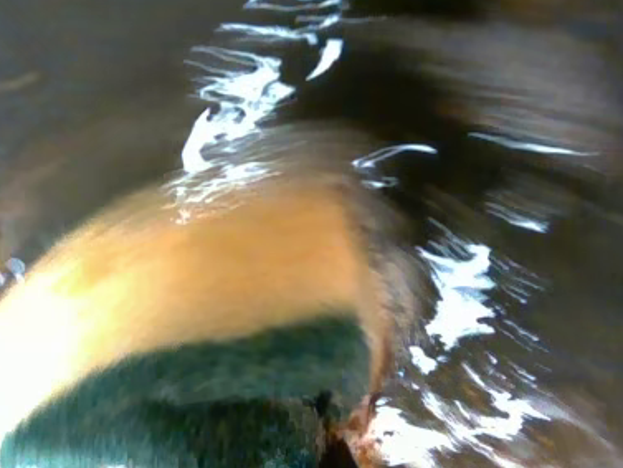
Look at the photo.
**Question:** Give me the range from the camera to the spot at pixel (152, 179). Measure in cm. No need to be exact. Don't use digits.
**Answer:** Eight centimetres.

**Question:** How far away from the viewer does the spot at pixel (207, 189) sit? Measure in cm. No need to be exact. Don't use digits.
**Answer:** Eight centimetres.

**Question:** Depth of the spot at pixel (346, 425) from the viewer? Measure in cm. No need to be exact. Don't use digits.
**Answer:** Nine centimetres.

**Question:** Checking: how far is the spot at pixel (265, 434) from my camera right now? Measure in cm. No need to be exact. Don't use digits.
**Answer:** Eight centimetres.

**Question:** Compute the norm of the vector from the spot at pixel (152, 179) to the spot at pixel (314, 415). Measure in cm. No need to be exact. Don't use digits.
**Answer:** Four centimetres.

